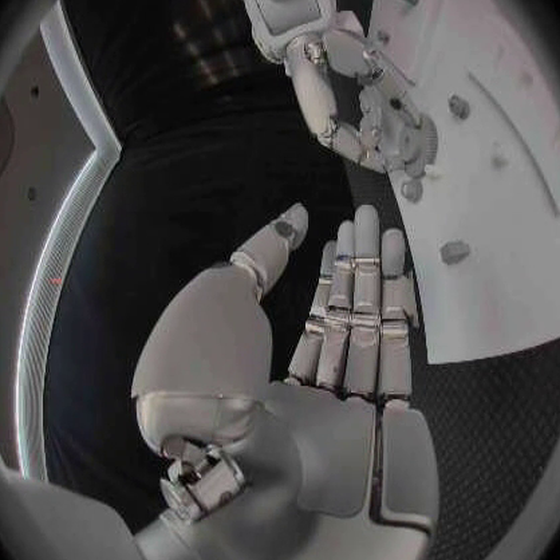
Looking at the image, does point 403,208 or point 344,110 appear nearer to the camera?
point 403,208

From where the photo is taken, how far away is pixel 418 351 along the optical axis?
184mm

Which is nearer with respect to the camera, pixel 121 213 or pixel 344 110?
pixel 344 110

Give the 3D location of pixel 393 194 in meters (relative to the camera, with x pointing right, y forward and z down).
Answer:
(0.174, 0.237, -0.104)

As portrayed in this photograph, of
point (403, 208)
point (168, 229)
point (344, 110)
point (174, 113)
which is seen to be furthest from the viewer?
point (174, 113)

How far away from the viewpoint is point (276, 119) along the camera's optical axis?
40.66 inches

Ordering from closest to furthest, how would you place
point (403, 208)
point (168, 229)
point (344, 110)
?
1. point (403, 208)
2. point (344, 110)
3. point (168, 229)

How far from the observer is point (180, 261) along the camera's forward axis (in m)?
0.72

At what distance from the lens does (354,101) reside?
328mm

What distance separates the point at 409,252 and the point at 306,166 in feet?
2.60

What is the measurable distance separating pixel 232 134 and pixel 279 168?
1.462 feet

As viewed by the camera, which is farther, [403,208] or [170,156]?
[170,156]

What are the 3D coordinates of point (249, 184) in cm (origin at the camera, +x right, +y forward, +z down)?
(-15.0, 85.3, -38.2)

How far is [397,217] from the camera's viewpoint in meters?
0.23

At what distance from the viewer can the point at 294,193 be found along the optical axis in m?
0.81

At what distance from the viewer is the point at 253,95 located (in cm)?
108.8

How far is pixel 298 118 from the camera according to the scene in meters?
1.03

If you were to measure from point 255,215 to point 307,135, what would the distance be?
55.3 cm

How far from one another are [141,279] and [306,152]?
98.4 cm

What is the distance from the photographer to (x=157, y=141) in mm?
1097

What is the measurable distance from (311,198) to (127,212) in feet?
3.57

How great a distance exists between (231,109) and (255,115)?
0.689 ft

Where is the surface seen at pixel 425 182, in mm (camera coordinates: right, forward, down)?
(164, 155, -87)
